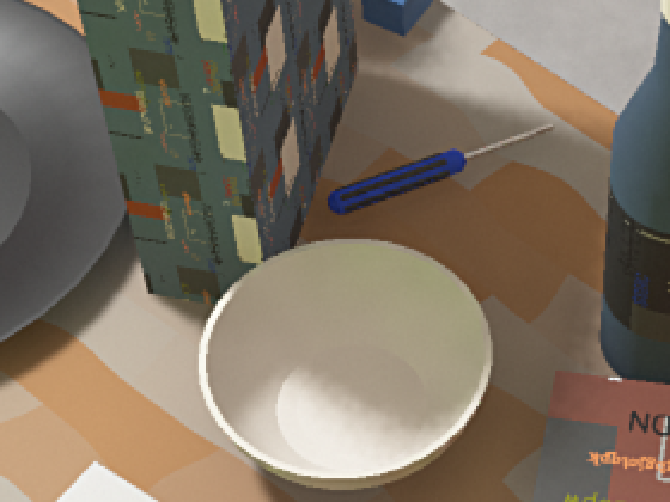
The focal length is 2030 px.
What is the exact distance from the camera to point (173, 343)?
3.042ft

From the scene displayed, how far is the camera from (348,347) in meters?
0.913

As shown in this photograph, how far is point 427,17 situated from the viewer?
1040 millimetres

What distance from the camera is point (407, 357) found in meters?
0.906

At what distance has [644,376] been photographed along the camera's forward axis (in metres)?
0.885

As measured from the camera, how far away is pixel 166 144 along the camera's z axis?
85.1 cm

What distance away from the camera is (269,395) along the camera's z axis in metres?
0.897

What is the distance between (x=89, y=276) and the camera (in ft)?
3.128
